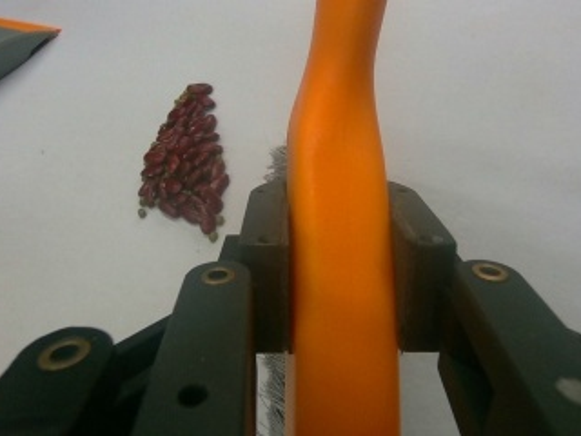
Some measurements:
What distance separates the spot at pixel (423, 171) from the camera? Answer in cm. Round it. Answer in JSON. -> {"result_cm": 20}
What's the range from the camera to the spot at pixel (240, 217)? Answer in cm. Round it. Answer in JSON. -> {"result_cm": 21}
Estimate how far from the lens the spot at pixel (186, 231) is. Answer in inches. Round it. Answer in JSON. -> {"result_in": 8}
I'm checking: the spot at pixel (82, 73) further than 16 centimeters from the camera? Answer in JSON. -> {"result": true}
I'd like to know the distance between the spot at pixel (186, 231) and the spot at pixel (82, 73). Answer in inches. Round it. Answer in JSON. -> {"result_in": 8}
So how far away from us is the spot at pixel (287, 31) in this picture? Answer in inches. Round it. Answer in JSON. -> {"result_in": 11}
